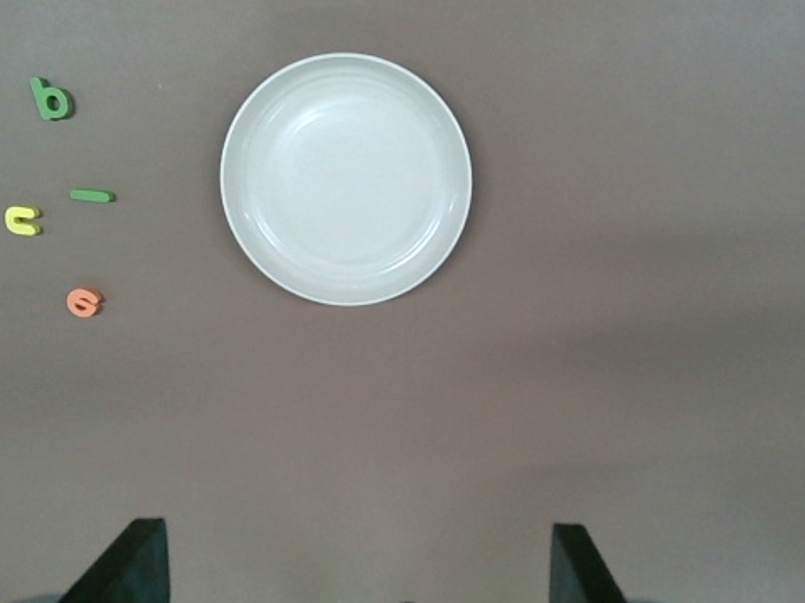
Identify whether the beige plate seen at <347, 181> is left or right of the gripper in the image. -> Left
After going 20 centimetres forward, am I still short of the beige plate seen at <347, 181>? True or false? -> True
